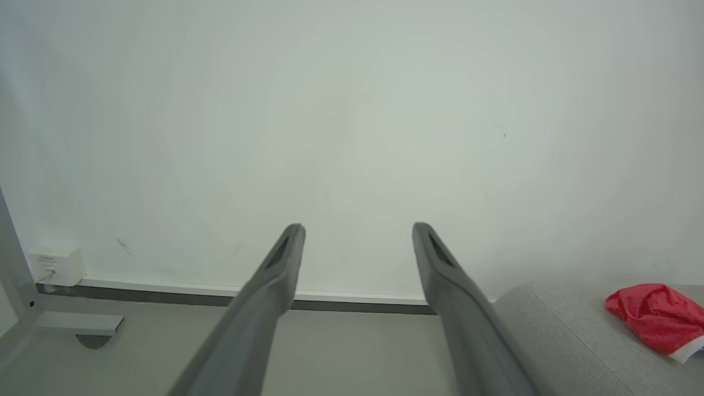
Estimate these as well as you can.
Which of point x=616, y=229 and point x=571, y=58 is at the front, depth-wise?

point x=571, y=58

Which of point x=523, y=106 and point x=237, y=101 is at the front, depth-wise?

point x=237, y=101

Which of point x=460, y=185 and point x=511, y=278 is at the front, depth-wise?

point x=460, y=185

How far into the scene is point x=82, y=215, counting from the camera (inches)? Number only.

22.9

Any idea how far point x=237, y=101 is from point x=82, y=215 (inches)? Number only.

17.7

